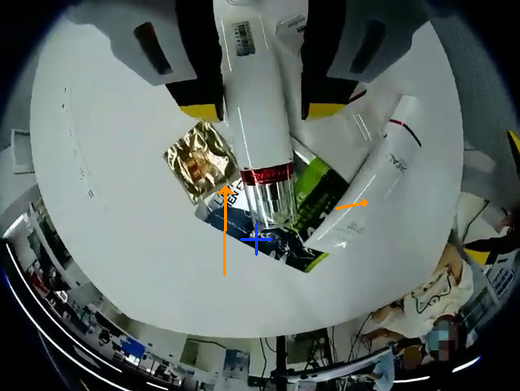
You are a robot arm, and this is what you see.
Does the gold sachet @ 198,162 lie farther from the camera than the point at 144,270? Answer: No
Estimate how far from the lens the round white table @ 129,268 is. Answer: 25.1 cm
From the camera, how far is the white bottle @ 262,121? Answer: 10.1 cm
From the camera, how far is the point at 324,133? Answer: 13.8 cm
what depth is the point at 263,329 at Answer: 31.3 cm
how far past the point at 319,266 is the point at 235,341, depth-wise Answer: 192.2 cm
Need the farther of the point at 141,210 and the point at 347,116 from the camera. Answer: The point at 141,210
